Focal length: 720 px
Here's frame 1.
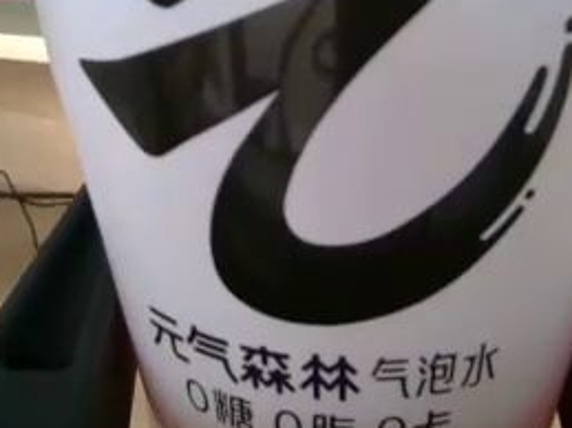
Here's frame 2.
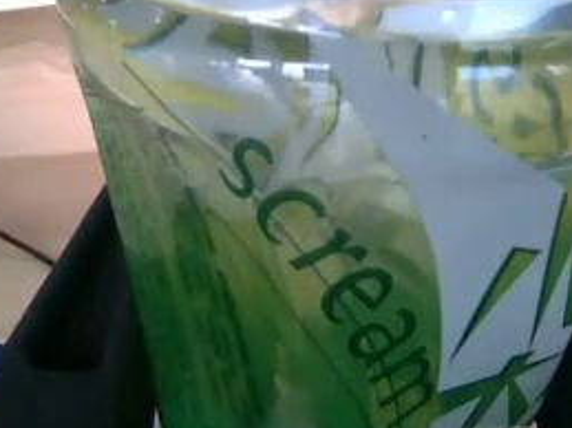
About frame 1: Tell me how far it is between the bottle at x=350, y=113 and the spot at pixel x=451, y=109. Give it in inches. Just about 0.3 inches.
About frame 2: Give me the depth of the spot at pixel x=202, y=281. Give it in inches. I'd estimate 3.1 inches.
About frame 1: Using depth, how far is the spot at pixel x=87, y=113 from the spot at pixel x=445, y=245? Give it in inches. Best guess: 1.4 inches.
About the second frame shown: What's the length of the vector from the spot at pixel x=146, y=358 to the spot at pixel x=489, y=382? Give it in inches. roughly 1.6 inches
